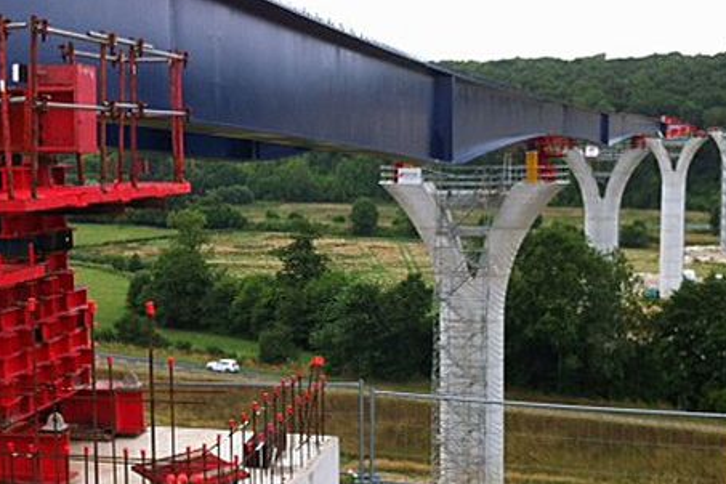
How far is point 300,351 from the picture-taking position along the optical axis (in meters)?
49.9

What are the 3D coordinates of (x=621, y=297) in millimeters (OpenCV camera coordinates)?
(11900, 2550, 45991)

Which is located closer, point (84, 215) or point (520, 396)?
point (84, 215)

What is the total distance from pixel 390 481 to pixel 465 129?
42.4ft

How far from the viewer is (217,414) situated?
27.1 metres

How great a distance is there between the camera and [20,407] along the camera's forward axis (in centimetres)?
786

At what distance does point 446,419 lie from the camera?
2609 centimetres

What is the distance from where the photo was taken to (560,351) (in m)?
45.9

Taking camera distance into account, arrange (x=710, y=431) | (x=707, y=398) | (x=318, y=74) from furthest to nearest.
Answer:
(x=707, y=398) > (x=710, y=431) > (x=318, y=74)

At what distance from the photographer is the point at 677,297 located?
1765 inches

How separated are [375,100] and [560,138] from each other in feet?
64.8

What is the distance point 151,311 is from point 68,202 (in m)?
1.01

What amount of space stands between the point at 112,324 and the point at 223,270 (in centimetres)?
1092

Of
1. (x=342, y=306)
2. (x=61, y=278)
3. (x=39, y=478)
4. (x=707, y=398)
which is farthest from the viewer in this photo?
(x=342, y=306)

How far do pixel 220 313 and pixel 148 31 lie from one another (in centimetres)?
4403

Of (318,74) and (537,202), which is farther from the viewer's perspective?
(537,202)

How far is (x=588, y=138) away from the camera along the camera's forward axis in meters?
42.8

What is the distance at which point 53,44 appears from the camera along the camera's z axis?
943 centimetres

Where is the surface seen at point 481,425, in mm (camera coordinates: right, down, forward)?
(3013, 4661, 25288)

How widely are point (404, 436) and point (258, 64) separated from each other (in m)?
19.3

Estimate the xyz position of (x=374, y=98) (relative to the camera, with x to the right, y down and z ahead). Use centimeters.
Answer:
(22, -277, 1921)

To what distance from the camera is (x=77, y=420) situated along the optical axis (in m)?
9.29

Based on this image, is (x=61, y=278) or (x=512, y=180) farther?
(x=512, y=180)
